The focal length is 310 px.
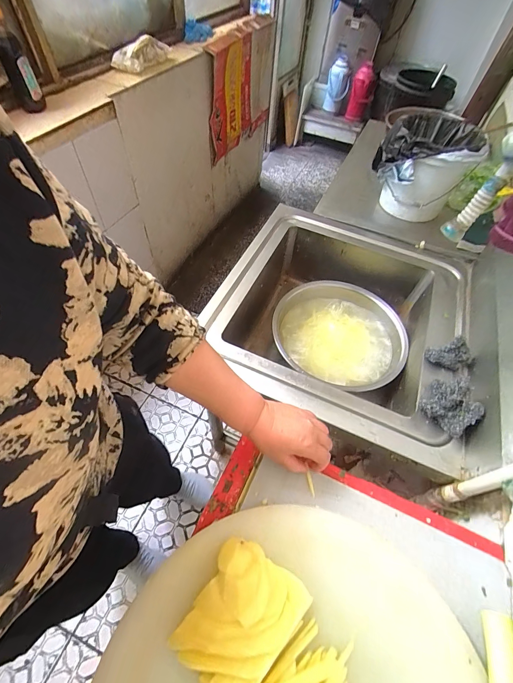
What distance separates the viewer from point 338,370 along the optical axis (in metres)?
0.816

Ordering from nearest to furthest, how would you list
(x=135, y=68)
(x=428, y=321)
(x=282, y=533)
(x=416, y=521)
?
(x=282, y=533) → (x=416, y=521) → (x=428, y=321) → (x=135, y=68)

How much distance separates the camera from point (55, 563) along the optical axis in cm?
27.4

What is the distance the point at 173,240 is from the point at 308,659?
5.237 ft

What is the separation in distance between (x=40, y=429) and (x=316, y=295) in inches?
32.15

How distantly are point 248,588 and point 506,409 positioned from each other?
46.5 cm

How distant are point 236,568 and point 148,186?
5.051 ft

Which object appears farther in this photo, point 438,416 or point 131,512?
point 131,512

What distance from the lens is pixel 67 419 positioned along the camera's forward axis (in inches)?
8.68

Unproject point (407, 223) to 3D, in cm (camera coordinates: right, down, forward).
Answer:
(45.4, -35.6, 93.2)

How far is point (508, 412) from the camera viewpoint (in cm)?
48.7

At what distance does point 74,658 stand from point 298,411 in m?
1.114

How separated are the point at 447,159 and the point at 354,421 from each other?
70.2 centimetres

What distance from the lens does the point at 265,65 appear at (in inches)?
67.00

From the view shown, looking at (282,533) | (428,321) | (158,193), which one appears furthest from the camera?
(158,193)

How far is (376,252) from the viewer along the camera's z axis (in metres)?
0.861

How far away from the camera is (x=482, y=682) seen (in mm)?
328

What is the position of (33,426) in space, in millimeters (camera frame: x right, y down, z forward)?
(-141, 53, 195)

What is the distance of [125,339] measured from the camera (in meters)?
0.336

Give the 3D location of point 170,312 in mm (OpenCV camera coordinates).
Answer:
(-101, -35, 363)

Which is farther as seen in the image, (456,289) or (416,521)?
(456,289)

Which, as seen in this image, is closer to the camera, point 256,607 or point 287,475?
point 256,607

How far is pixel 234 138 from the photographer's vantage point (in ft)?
5.740
